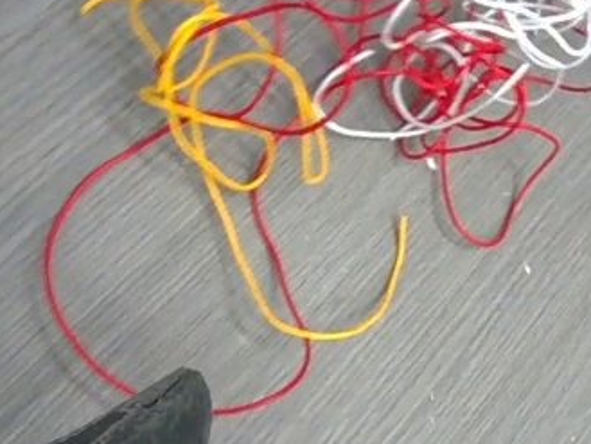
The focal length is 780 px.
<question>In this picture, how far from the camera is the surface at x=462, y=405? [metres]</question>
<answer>It's 0.302 metres away.</answer>
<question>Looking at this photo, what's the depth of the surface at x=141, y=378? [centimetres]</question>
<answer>26.1 centimetres from the camera.</answer>
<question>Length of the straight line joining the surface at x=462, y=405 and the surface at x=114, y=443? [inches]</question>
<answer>Roughly 8.6 inches.</answer>
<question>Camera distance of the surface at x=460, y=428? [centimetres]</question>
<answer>Roughly 30.1 centimetres.</answer>
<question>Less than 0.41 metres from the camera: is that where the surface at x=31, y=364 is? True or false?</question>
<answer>True.</answer>
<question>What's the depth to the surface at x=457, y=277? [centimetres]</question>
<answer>The depth is 30.8 centimetres.</answer>
